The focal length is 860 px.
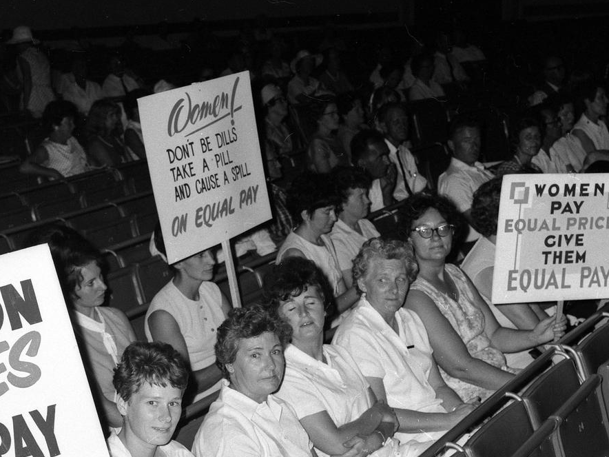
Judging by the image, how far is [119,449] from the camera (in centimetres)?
255

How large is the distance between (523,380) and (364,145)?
369 cm

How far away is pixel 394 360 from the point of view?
351 cm

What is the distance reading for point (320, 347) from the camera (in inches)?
132

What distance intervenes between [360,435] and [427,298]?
0.82m

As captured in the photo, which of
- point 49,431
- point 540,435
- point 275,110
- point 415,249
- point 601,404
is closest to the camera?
point 49,431

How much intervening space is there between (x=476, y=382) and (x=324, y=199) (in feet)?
5.00

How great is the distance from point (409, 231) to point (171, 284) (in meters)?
1.15

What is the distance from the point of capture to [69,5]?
14.9 meters

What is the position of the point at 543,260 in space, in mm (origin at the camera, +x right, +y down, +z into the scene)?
(1047, 142, 3818)

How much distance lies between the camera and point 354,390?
333 cm

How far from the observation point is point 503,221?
3740 mm

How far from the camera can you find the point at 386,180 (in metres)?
6.85

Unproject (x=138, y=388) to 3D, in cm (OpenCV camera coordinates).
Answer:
(-50, 48, 256)

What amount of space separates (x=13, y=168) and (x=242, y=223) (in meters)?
3.93

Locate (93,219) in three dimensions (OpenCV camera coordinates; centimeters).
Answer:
(-149, -6, 601)

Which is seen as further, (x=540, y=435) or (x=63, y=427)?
(x=540, y=435)

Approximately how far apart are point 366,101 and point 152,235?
5725 millimetres

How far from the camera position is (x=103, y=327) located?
12.1ft

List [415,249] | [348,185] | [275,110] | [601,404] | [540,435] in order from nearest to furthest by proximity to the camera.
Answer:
1. [540,435]
2. [601,404]
3. [415,249]
4. [348,185]
5. [275,110]

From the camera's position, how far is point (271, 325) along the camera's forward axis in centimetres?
302

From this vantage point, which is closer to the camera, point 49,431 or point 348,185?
point 49,431

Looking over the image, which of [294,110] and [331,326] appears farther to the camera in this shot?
[294,110]
